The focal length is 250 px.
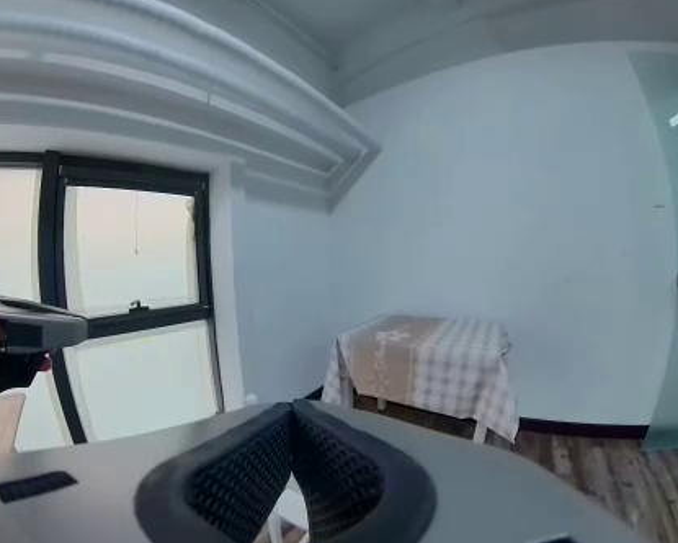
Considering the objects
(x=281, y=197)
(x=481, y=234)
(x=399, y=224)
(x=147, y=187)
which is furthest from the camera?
(x=399, y=224)

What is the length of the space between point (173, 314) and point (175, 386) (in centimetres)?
47.4

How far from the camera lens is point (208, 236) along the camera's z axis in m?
1.372

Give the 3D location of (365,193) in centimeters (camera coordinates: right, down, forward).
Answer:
(21.3, -60.8, 191.6)

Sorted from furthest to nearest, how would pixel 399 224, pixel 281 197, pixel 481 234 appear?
pixel 399 224, pixel 281 197, pixel 481 234

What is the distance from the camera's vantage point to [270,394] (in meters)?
1.491

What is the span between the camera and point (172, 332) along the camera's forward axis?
1230 mm

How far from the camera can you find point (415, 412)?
169.1 cm

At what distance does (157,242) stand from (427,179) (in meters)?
1.764

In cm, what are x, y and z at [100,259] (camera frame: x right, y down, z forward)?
(-117.5, -7.0, 88.9)

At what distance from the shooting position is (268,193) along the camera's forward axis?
1.537 m

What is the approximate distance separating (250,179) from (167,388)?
4.580ft

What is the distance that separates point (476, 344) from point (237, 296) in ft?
3.983

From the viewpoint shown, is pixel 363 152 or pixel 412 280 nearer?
pixel 412 280

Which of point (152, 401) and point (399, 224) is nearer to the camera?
point (152, 401)

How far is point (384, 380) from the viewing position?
1155 millimetres

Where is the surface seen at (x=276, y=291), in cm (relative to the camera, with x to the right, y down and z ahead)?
(-40.3, 13.4, 157.1)

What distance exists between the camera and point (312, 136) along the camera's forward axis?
1.536 meters

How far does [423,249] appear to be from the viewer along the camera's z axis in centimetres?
169.6

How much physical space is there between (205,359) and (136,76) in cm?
161.6

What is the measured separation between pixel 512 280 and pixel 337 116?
1.426 meters

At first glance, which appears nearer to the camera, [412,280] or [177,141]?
[177,141]

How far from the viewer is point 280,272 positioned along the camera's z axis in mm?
1600
